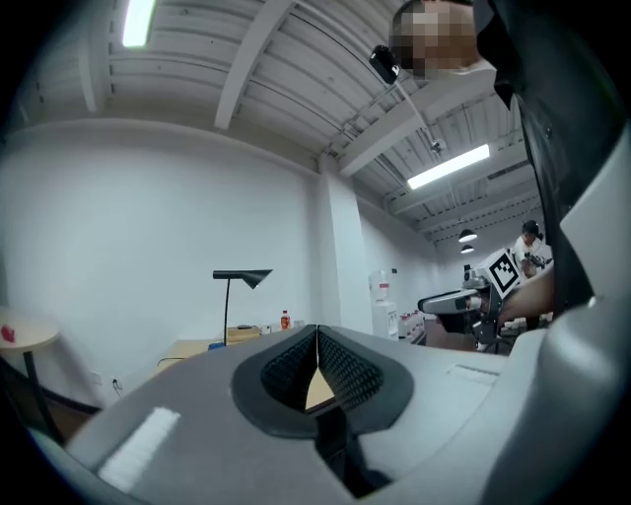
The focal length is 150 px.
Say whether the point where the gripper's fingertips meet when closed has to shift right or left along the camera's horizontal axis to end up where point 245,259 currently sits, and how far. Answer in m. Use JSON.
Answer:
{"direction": "left", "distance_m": 0.613}

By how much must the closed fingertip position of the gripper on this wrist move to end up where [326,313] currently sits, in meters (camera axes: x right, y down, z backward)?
(0.114, 0.602, -1.390)

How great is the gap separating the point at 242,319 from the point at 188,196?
3.689 ft

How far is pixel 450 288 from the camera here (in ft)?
13.77

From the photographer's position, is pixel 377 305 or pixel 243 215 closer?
pixel 243 215

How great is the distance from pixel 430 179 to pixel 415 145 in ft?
1.97

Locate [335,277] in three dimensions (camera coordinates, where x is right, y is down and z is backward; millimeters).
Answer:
(206, 266, -1476)

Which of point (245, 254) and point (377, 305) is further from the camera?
point (377, 305)

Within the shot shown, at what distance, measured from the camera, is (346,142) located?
180.2 cm

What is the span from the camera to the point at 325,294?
154.9 centimetres

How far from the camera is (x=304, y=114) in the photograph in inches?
54.89

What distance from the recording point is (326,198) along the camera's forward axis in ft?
5.74

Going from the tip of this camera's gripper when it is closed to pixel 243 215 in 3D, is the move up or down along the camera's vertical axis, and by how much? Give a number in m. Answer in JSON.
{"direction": "up", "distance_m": 0.384}

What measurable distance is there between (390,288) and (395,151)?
2.37m

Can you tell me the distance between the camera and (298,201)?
169.9 centimetres

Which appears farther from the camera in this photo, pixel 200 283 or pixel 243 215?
pixel 243 215

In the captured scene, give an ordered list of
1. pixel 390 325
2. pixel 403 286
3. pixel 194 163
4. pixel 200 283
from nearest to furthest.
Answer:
pixel 200 283 < pixel 194 163 < pixel 390 325 < pixel 403 286

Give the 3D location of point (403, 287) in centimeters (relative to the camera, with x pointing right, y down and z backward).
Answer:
(194.1, 79.5, -293.0)

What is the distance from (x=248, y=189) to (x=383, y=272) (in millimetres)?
2023

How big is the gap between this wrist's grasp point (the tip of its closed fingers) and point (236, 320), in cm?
123.8

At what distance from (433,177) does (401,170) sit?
0.79m

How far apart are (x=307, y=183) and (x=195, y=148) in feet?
4.44

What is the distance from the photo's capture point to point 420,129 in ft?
4.76

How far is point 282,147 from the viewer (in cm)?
163.4

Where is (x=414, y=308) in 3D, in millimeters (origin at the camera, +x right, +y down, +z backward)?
(2471, 1419, -3160)

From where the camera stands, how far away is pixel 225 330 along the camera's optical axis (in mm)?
629

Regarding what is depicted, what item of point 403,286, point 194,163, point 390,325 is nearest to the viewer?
point 194,163
